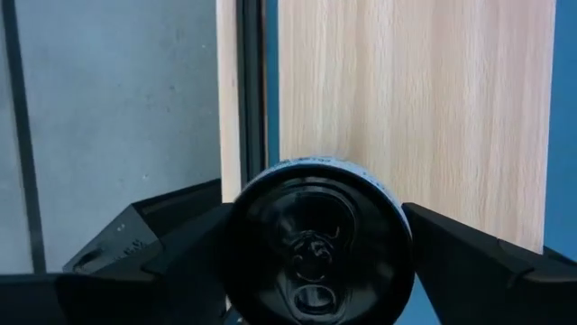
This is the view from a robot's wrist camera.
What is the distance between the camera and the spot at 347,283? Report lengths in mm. Maybe 81 millimeters.
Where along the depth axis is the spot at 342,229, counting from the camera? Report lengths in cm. It's about 8.1 centimeters away.
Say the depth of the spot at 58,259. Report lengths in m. The depth is 1.329 meters.
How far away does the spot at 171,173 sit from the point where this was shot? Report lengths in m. I'd say 1.208 meters.
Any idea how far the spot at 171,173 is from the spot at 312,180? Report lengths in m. Around 1.232 meters.
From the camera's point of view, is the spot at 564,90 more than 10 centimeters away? yes
